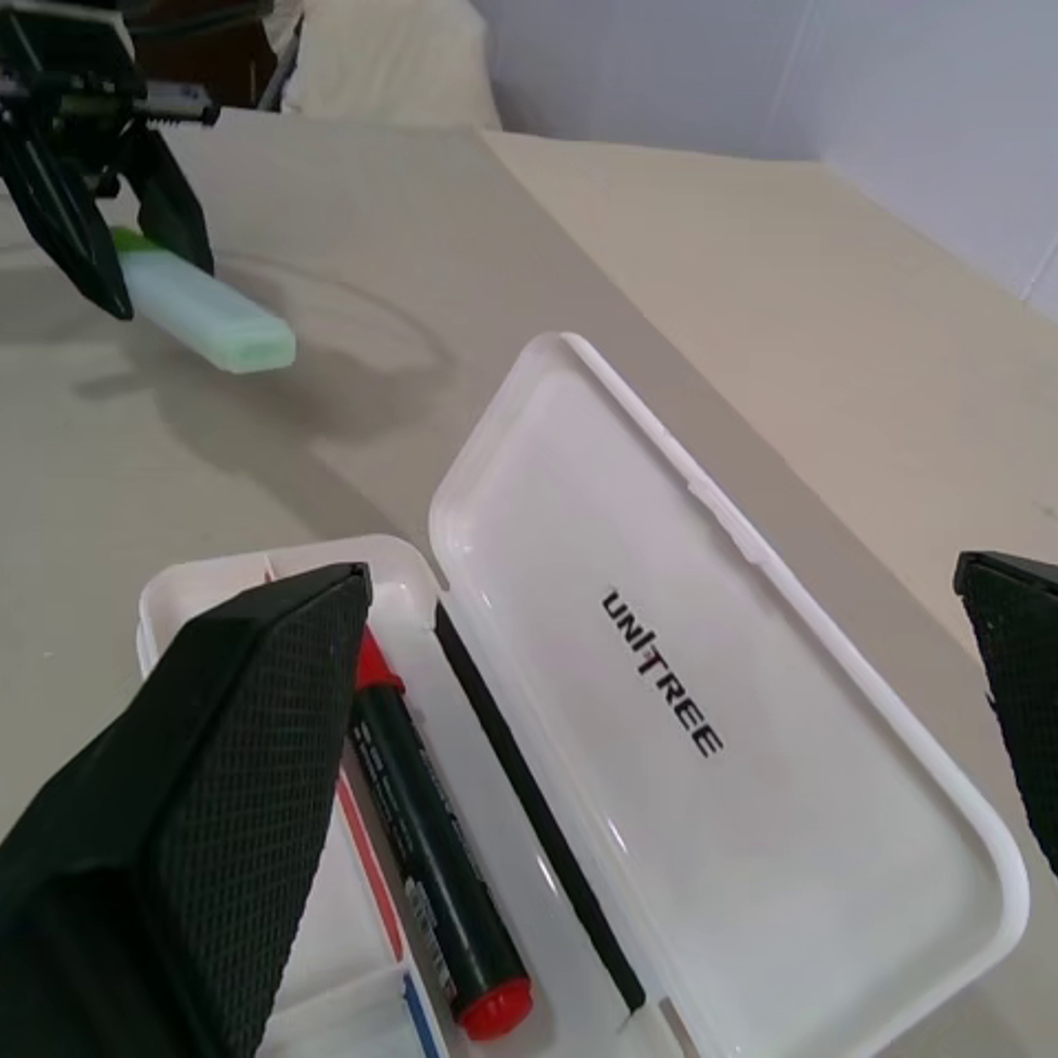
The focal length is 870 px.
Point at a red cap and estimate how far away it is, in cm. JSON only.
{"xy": [508, 1003], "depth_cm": 19.4}
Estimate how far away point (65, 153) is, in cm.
28.7
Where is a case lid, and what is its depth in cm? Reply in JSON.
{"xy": [807, 876], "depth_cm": 18.5}
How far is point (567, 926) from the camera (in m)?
0.22
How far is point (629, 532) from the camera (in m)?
0.23
